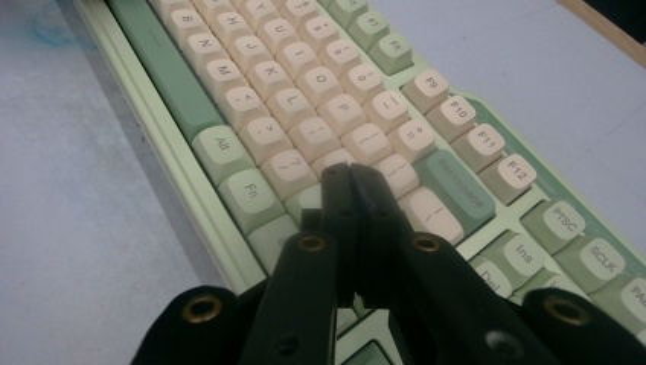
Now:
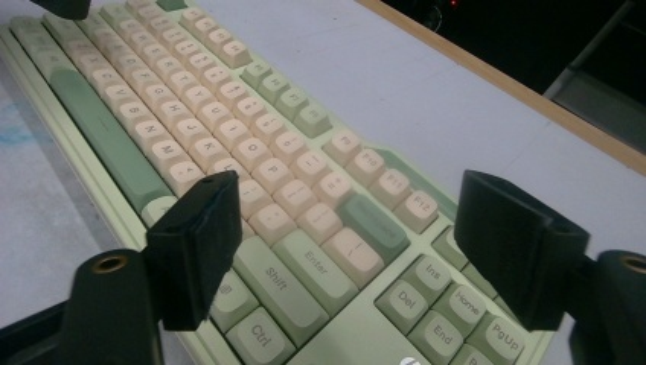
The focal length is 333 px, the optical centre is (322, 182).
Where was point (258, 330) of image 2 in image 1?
hidden
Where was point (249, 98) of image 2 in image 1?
[319, 17]
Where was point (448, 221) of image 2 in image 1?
[543, 195]
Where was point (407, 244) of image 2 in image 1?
[492, 215]
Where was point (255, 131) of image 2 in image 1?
[324, 59]
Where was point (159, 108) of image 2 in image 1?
[215, 20]
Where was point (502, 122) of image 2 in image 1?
[604, 81]
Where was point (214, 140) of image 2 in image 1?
[276, 65]
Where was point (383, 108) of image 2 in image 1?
[464, 49]
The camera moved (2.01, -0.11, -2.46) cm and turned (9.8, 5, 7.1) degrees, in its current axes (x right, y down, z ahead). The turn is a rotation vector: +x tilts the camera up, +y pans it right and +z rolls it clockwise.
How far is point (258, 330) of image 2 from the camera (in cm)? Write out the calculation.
Match in image 1: hidden, so can't triangulate
Depth ≈ 12.6 cm
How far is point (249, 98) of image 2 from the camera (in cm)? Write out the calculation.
Match in image 1: (319, 17)
Lens distortion: small
Without the rotation = (319, 17) rotated by (-9.8, -5, -7.1) degrees = (275, 85)
Parallax in x = 275 - 249 = 26 px
Pixels from centre = 275 - 322 = -47 px
Depth = (focal length · move right - pixels from centre · move ahead) / parallax = (333 · 2.01 - (-47) · (-2.46)) / 26 = (669.33 - 115.62) / 26 = 553.71 / 26 = 21.3 cm
